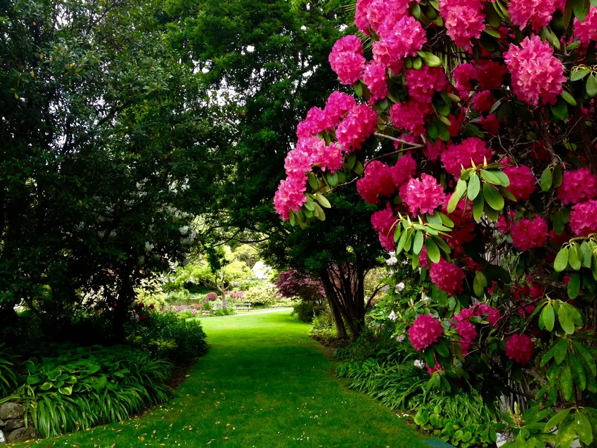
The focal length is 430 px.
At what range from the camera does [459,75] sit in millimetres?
1792

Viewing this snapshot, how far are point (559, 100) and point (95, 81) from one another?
5.09 metres

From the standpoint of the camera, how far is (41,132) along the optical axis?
16.2 feet

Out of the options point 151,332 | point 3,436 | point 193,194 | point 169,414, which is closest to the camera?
point 3,436

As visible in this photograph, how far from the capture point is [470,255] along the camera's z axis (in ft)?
5.38

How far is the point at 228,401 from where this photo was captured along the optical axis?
19.1 feet

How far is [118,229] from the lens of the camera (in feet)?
19.7

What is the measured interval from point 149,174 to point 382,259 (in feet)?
13.1

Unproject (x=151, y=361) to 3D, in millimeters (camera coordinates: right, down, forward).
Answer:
(-2172, 2034, 6340)

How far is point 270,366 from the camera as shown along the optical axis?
8.02 m

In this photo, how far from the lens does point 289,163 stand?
1768mm

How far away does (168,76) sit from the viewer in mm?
5508

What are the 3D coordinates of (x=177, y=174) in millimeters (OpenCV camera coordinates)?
(-1674, -682, 5922)

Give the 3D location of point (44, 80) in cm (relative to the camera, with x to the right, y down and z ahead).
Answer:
(-287, -162, 484)

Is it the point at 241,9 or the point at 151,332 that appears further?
the point at 151,332

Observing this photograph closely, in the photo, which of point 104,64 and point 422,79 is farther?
point 104,64

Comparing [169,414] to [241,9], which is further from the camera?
[241,9]

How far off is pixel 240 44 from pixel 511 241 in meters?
6.27

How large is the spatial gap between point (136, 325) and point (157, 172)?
3.61m

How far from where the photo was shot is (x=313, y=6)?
7730mm

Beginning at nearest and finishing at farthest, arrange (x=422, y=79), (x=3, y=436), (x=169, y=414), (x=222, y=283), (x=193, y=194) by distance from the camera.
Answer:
(x=422, y=79)
(x=3, y=436)
(x=169, y=414)
(x=193, y=194)
(x=222, y=283)

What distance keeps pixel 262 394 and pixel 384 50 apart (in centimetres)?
563

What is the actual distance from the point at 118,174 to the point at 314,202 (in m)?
4.55
